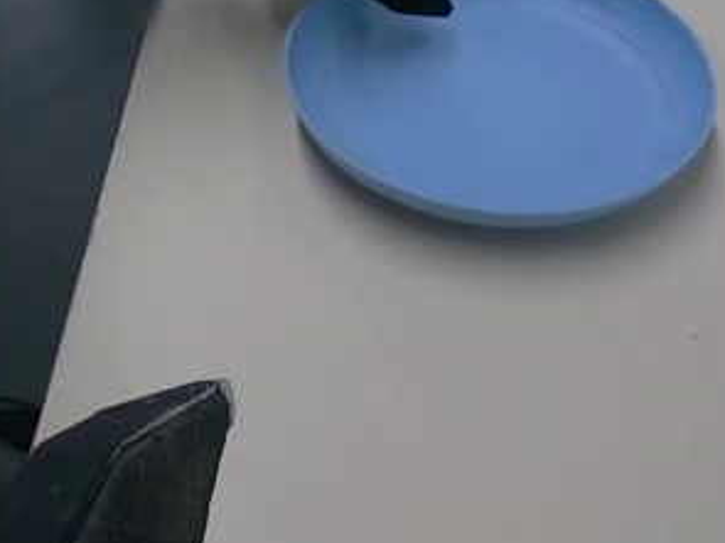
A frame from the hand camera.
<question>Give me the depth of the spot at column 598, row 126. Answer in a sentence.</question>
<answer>The depth is 41.6 centimetres.</answer>
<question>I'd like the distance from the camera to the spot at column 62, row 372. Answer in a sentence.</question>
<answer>The camera is 35.7 centimetres from the spot at column 62, row 372.</answer>
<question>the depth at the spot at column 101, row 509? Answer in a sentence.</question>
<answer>It's about 7.3 centimetres away.</answer>
